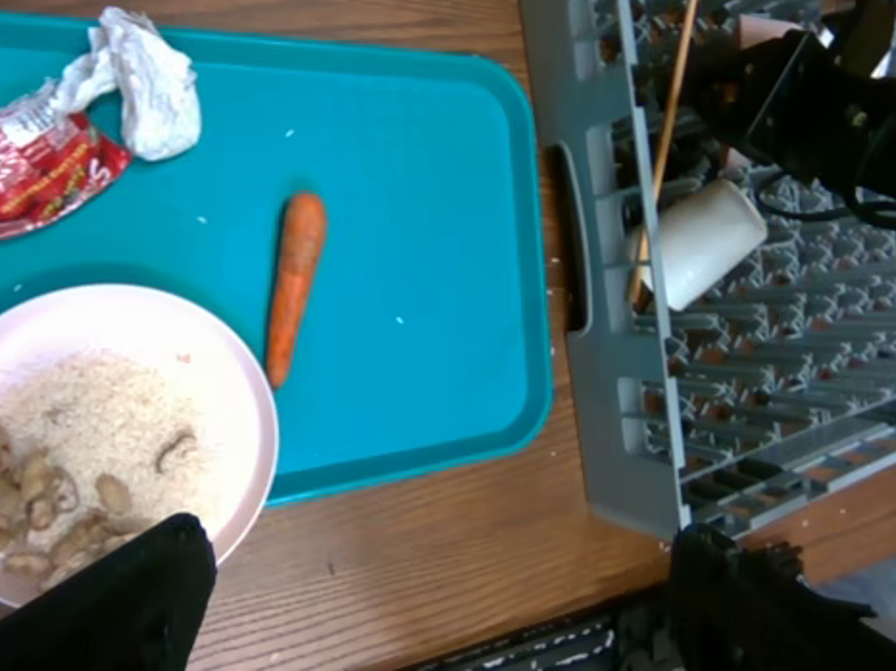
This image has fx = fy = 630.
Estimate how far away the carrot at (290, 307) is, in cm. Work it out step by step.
Physical span ~ 12.9 cm
Opposite edges: (277, 388), (310, 192)
Span in the image = sqrt((310 - 277)**2 + (388 - 192)**2) = 199 px
Distance from the camera = focal length * physical span / span in the image = 630 * 12.9 / 199 = 40.8 cm
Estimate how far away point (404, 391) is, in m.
0.463
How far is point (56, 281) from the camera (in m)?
0.364
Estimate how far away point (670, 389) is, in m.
0.447
